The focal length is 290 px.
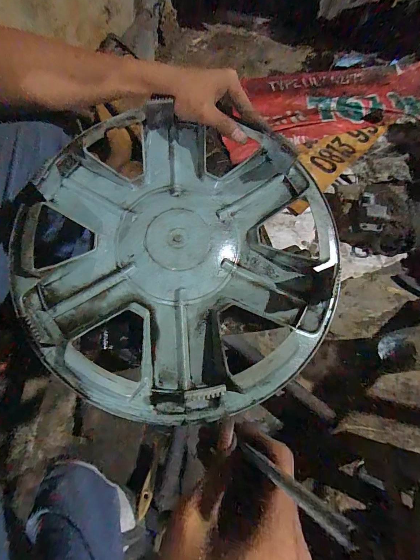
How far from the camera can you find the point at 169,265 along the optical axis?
31.7cm

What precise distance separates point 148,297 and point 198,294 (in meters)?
0.055

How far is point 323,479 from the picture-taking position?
682 mm

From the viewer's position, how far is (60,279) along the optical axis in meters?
0.297

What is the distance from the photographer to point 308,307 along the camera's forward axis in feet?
1.060

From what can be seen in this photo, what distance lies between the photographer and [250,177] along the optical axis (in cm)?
35.3

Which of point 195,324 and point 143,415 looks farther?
point 195,324

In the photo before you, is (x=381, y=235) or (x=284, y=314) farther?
(x=381, y=235)

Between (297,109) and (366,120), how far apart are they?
0.889 feet

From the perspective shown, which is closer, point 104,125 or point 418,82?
point 104,125

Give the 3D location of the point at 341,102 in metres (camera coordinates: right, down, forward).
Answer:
(0.494, -0.677, 1.044)

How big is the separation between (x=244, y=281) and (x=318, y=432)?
556 mm

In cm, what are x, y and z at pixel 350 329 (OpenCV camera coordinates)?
(34.7, 11.5, 78.4)

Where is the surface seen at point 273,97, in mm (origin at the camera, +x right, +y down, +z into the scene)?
(242, -706, 1029)

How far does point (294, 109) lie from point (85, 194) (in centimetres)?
100.3

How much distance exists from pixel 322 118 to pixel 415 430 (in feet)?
3.078

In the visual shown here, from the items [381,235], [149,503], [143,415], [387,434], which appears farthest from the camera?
[381,235]

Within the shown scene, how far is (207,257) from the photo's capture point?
12.86 inches

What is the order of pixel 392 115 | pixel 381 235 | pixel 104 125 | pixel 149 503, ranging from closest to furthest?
pixel 104 125
pixel 149 503
pixel 381 235
pixel 392 115

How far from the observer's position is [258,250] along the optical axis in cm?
34.0

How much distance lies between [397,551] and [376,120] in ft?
3.900

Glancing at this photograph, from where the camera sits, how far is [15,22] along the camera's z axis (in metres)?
0.503

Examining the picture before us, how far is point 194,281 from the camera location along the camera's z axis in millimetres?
321
